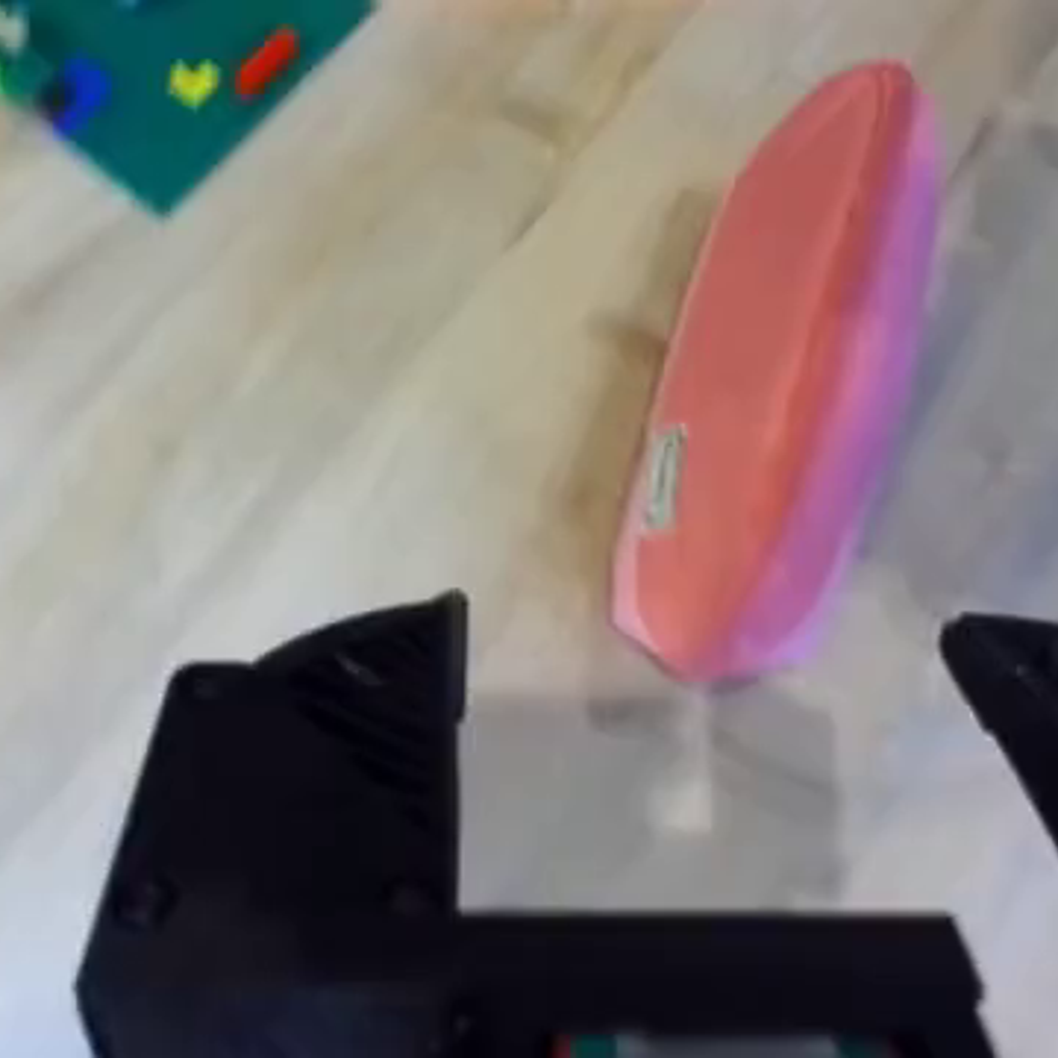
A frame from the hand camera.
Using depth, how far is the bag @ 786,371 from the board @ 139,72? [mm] It's about 299 mm.
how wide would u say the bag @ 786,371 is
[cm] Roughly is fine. Maybe 8 cm.
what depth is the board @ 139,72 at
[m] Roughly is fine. Looks like 0.44 m.
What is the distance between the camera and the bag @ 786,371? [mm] Estimated at 324 mm.
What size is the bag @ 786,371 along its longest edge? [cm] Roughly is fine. around 23 cm
